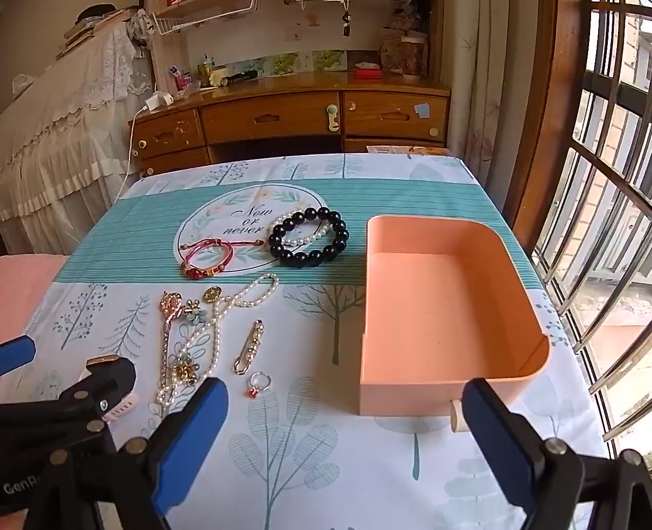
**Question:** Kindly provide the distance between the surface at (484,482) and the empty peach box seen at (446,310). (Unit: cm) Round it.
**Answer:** 15 centimetres

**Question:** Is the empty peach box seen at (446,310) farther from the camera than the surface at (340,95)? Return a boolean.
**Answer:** False

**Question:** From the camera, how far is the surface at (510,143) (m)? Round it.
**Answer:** 0.74 metres

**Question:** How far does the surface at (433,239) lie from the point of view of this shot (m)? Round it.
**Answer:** 0.30 metres

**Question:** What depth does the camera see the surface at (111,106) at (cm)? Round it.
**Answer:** 96 centimetres

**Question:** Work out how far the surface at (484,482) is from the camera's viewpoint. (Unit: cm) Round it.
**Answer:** 14 centimetres

